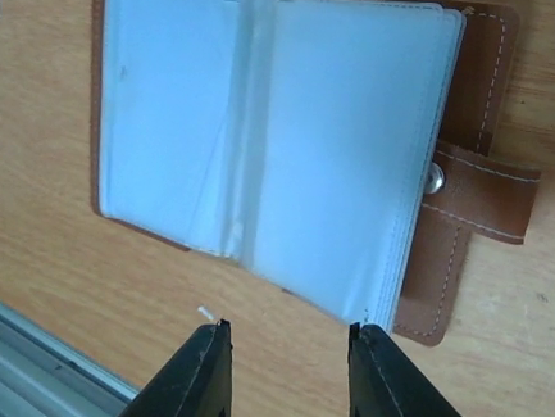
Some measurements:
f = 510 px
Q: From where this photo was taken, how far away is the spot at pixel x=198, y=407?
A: 6.8 cm
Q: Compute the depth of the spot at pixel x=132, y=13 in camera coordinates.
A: 18.2 cm
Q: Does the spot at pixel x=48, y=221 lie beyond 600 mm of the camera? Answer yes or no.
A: No
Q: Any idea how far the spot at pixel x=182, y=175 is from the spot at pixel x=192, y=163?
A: 0.7 cm
